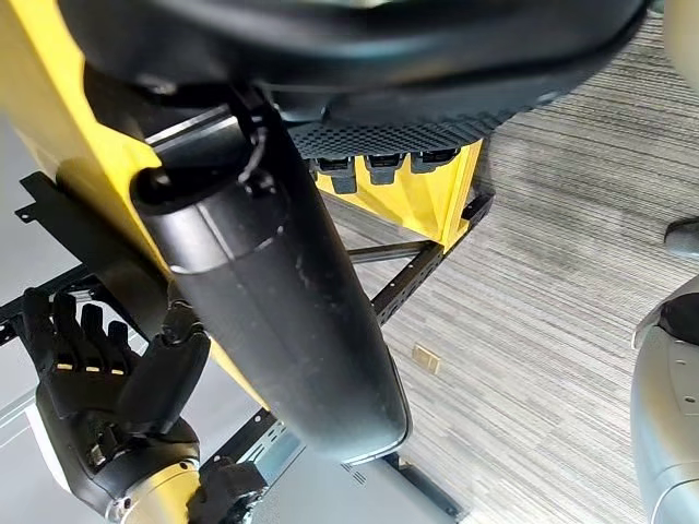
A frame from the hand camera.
farther item, the surface at (378, 308) vs the surface at (282, 321) = the surface at (378, 308)
the surface at (165, 380) observed depth = 23.0 centimeters
the surface at (204, 165) depth = 5.8 centimeters
sensor-to-surface at (152, 257) distance = 32.1 centimeters
depth gap the surface at (655, 361) vs the surface at (476, 54) = 24.2 centimeters
